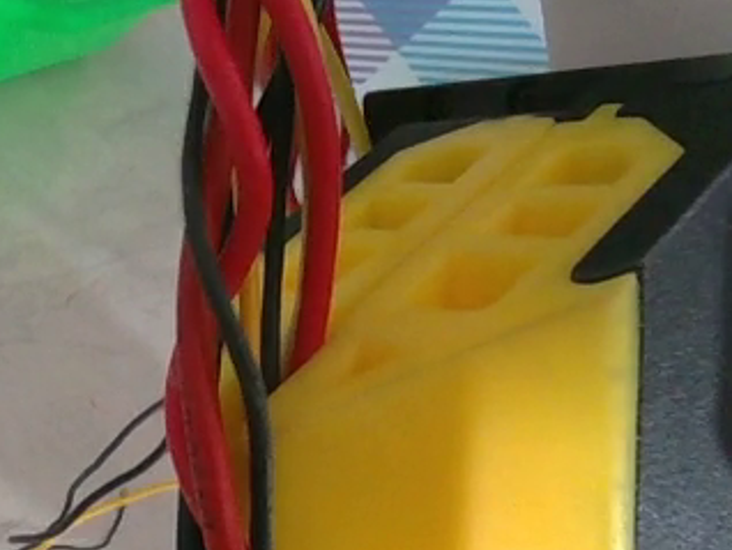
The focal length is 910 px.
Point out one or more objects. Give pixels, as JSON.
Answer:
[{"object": "cables", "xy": [235, 291]}]

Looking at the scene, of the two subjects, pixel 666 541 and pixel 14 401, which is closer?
pixel 666 541

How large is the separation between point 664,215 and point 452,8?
664 millimetres

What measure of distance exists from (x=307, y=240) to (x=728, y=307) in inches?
1.68

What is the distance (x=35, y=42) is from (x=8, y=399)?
17.1 cm

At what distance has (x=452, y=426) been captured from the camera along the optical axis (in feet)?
0.26

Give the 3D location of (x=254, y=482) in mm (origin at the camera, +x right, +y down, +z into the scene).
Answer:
(-10, 18, 76)

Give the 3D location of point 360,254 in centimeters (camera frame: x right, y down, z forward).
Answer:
(-0.1, -0.2, 10.5)

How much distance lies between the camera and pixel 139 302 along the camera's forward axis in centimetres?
45.1

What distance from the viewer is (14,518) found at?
0.32 meters

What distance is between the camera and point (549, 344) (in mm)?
80

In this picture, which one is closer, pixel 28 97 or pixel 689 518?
pixel 689 518

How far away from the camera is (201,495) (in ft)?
0.24

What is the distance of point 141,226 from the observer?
0.49 meters

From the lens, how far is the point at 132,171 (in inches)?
20.30

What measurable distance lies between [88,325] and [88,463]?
0.247ft

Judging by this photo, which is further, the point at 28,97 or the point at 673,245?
the point at 28,97

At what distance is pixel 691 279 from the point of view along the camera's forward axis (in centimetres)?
8.9
